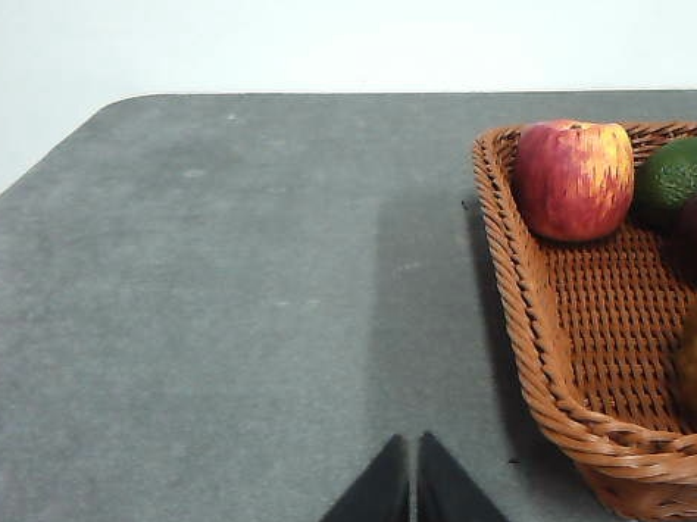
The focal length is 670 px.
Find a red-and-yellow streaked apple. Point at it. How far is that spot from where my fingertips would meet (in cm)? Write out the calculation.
Where the fingertips would meet: pixel (419, 453), depth ≈ 12.3 cm
Red-and-yellow streaked apple: pixel (574, 166), depth ≈ 36.7 cm
Forward = object depth - fingertip depth = 36.7 - 12.3 = 24.4 cm
Right of the fingertips ≈ 8.7 cm
Down from the fingertips ≈ -9.9 cm
Total distance = √(forward² + right² + down²) = √(24.4² + 8.7² + (-9.9)²) = 27.7 cm
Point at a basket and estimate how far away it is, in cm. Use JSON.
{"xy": [594, 310], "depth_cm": 34.7}
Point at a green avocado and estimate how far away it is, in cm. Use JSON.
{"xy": [683, 166], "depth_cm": 38.7}
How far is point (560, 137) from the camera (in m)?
0.374
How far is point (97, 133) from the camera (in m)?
0.608
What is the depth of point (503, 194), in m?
0.350
